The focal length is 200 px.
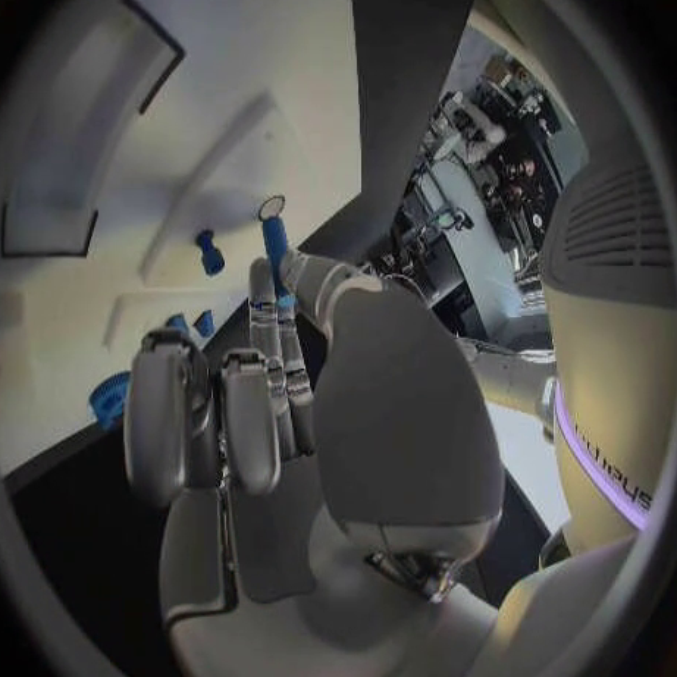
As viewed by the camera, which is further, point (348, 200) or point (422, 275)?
point (422, 275)

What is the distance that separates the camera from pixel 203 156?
61 mm

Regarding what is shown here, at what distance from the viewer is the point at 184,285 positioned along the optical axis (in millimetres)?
120

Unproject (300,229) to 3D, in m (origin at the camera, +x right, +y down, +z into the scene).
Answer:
(-0.040, -0.093, 0.194)

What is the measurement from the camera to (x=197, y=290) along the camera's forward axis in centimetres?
13.9

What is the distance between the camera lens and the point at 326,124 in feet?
0.316

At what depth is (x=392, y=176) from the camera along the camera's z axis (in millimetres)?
232

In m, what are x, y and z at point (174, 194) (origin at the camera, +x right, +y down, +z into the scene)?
(-0.078, -0.056, 0.064)

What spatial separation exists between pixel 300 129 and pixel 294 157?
17mm

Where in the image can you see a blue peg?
(275, 241)

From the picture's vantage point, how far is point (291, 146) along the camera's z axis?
9.4cm

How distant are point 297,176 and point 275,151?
3.4 cm

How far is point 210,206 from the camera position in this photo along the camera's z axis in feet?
0.282

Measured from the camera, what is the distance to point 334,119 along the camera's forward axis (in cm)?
9.6

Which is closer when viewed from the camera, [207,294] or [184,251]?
[184,251]

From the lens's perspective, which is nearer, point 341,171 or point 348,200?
point 341,171

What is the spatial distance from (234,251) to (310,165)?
80mm
